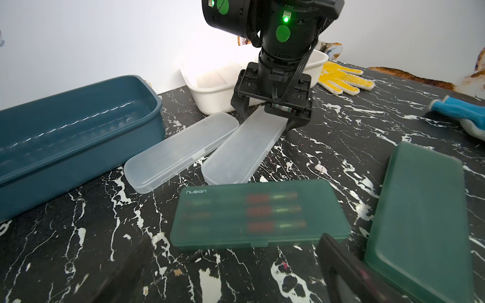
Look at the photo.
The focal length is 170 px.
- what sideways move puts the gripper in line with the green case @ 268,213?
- right by 3.7cm
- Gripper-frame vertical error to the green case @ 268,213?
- down by 6.9cm
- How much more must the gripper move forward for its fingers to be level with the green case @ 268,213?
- 8.4cm
